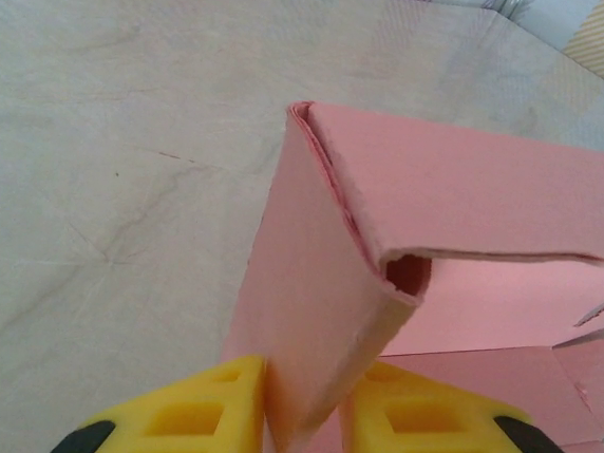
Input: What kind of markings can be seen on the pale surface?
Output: The pale surface has faint, marble-like veins and a few thin reddish lines.
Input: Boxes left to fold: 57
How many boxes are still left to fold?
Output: There are 57 boxes left to fold.
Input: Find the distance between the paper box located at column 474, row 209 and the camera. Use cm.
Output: 6.7 centimetres
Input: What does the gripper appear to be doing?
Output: It seems to be gripping or lining up with a side of a pink cardboard box, perhaps to fold or move it.
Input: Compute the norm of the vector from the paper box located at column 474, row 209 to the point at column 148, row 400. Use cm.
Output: 6.3 centimetres
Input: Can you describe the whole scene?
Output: A pink cardboard box with folded sides sits open on a pale, marble-patterned surface. Two yellow gripper fingers reach in from the bottom of the view, one on each side of a box wall.
